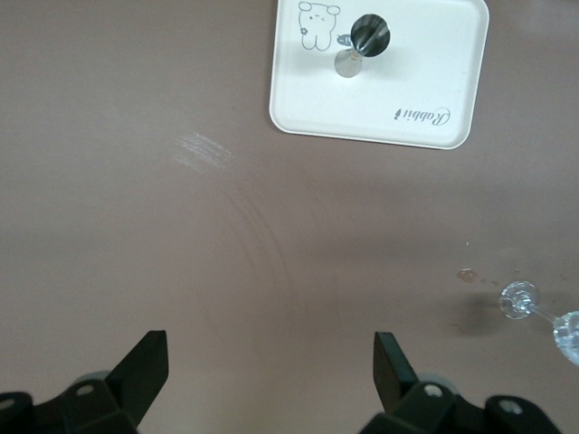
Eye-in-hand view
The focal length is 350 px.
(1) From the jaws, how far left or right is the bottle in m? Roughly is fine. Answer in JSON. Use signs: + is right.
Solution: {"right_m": 0.10}
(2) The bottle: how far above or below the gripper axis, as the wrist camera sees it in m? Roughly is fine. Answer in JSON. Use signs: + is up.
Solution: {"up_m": 0.25}
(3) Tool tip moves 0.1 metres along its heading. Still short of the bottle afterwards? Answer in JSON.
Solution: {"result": true}
